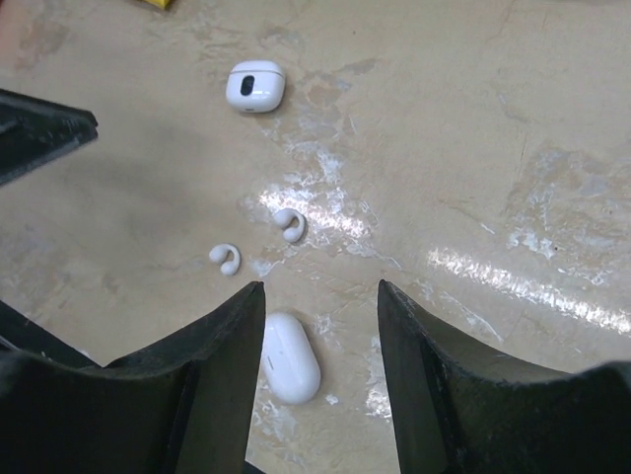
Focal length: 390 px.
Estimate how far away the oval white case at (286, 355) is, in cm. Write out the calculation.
True span ~ 6.6 cm
Edge pixels: (270, 315), (305, 402)
Span in the image = sqrt((305 - 270)**2 + (402 - 315)**2) = 94 px
Depth = focal length * true span / span in the image = 390 * 6.6 / 94 = 27.4 cm
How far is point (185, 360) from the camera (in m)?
0.073
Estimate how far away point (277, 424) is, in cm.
29.1
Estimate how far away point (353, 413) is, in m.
0.276
